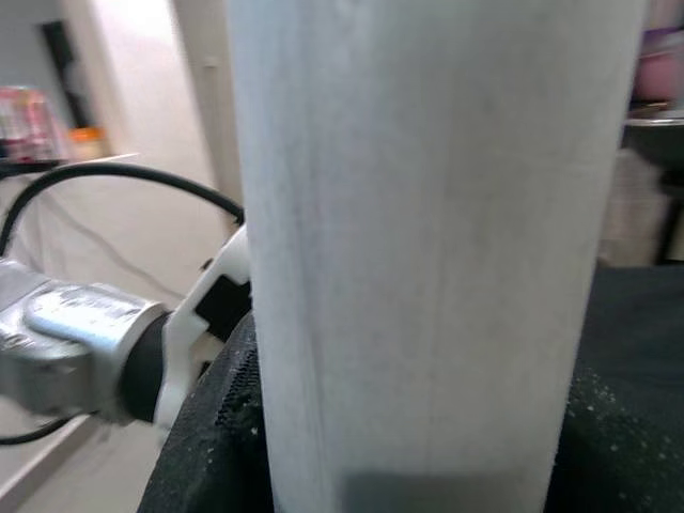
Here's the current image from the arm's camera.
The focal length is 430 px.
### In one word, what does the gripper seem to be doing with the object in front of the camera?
Holding

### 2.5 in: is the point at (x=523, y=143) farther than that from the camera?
no

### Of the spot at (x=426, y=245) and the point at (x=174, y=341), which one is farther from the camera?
the point at (x=174, y=341)

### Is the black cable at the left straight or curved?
The black cable is curved in an arch.

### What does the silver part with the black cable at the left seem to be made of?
Metal, or metal-look plastic

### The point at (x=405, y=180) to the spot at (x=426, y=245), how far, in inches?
0.3 in

